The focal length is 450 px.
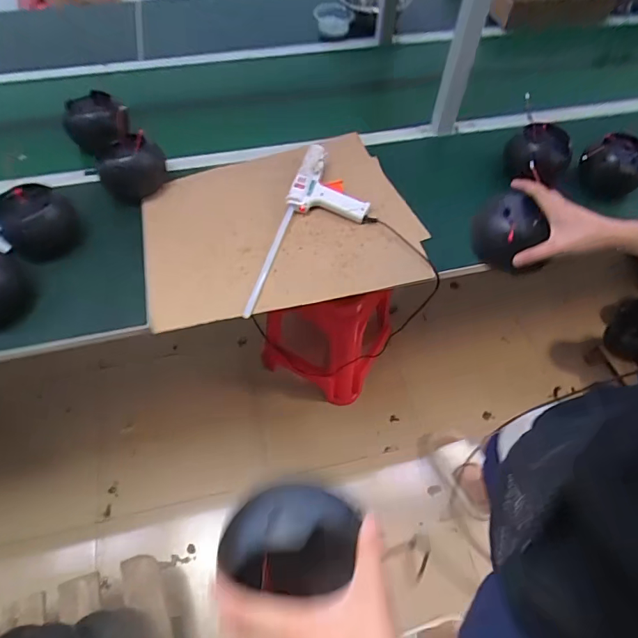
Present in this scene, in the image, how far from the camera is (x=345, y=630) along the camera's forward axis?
0.30 meters

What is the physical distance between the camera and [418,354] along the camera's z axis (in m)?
1.53

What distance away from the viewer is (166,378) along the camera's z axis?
5.017 ft

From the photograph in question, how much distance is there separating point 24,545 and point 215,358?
28.83 inches

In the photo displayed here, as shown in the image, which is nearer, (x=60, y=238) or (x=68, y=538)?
(x=60, y=238)

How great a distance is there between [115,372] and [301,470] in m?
0.69

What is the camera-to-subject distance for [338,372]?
4.401ft

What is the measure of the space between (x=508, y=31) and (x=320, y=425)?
1289 millimetres

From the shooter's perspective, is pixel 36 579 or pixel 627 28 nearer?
pixel 36 579

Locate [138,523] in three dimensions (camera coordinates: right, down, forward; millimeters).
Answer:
(-506, 573, 1253)

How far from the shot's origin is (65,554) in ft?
3.96

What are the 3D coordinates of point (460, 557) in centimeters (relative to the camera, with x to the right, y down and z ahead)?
(38.2, 64.2, 120.5)

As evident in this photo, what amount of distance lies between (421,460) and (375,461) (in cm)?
14.1

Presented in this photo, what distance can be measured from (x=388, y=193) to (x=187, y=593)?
106.5 centimetres

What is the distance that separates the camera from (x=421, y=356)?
1536mm

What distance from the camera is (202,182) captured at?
0.90 meters

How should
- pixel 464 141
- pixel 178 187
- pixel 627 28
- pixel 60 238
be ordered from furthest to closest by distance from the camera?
pixel 627 28 > pixel 464 141 > pixel 178 187 > pixel 60 238

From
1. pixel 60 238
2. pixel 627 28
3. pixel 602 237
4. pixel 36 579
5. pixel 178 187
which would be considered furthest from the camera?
pixel 627 28

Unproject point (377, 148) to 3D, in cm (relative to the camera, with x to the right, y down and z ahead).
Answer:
(13.0, -38.1, 100.1)

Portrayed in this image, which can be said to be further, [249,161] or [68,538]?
[68,538]

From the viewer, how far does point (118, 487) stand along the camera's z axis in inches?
50.39

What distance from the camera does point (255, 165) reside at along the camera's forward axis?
37.08 inches

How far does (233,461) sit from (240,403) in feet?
0.60
